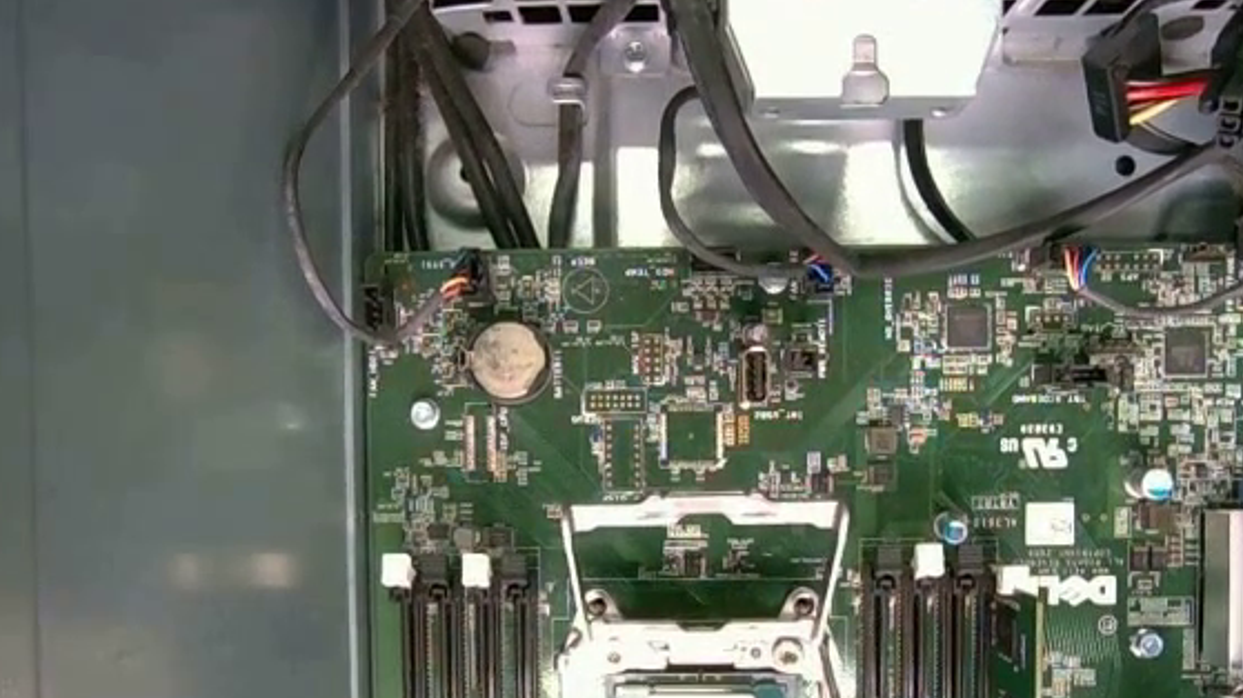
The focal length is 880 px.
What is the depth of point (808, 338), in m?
0.236
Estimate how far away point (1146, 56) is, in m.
0.193
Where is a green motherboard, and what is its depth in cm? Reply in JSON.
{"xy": [663, 474], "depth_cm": 23.8}
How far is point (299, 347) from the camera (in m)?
0.205
